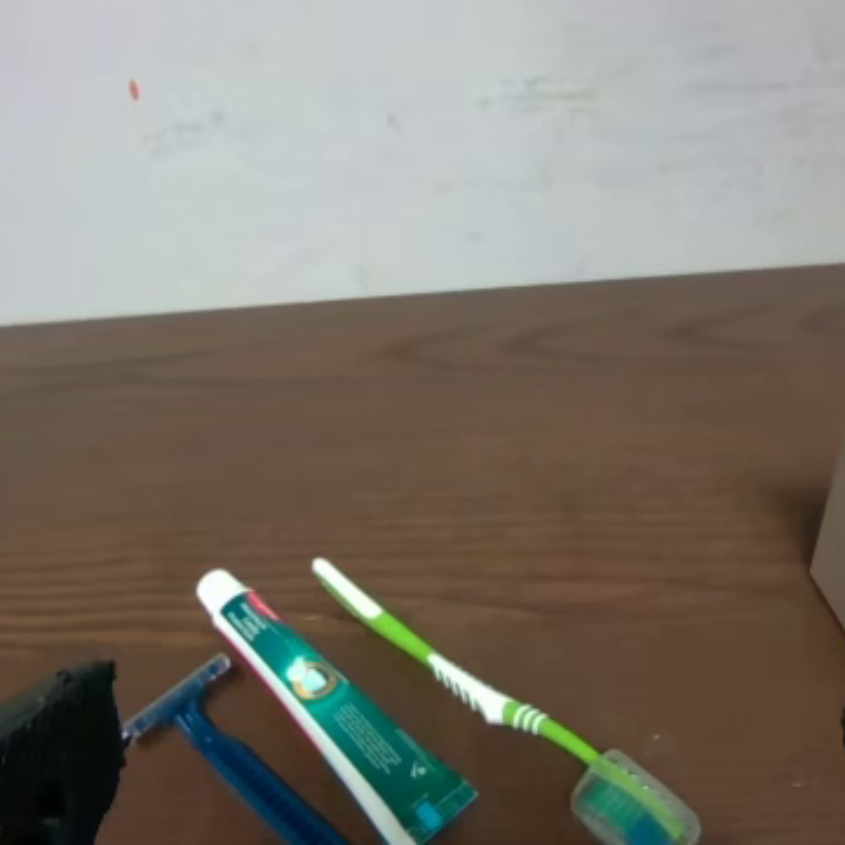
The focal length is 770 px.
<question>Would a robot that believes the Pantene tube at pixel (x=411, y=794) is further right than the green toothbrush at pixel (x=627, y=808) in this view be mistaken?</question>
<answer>Yes.</answer>
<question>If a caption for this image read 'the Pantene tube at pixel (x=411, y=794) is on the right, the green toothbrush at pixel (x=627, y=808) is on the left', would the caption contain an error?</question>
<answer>Yes.</answer>
